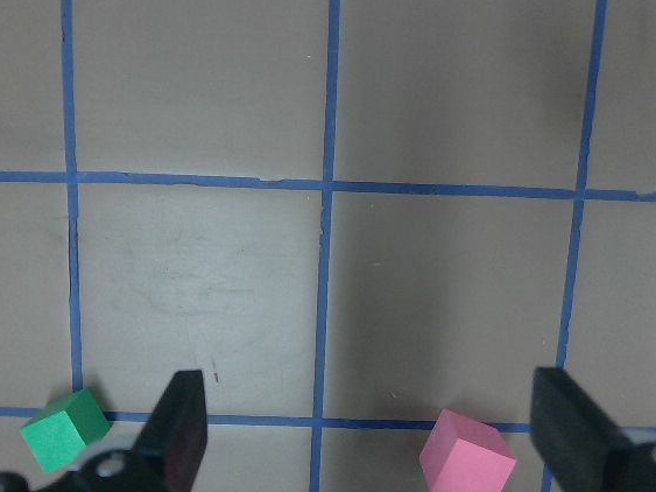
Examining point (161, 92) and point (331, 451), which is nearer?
point (161, 92)

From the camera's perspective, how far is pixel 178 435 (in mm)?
119

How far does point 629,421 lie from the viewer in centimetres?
54.4

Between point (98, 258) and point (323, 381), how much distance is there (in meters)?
0.246

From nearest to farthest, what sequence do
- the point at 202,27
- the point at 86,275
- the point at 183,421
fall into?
the point at 183,421 < the point at 202,27 < the point at 86,275

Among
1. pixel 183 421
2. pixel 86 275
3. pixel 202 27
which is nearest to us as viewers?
pixel 183 421

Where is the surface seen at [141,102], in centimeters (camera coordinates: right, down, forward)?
(-17.0, -13.1, 49.6)

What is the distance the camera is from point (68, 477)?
0.318 feet

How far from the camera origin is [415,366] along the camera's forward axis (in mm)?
534

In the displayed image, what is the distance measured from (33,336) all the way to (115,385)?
9.2 cm

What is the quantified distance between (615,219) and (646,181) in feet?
0.147

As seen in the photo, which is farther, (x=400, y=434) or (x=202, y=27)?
(x=400, y=434)

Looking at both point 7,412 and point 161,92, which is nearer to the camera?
point 161,92

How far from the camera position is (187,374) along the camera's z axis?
13.9 centimetres

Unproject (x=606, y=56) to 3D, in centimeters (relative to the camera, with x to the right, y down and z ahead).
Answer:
(25.3, -17.2, 49.5)

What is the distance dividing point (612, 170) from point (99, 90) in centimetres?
47.9

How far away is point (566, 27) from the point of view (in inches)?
19.33

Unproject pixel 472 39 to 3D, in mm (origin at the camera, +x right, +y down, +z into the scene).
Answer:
(130, -187, 492)

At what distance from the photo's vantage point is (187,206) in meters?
0.510

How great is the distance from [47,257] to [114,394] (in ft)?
0.487

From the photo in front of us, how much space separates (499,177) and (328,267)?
181mm

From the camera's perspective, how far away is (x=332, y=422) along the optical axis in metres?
0.542

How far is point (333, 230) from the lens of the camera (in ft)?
1.688
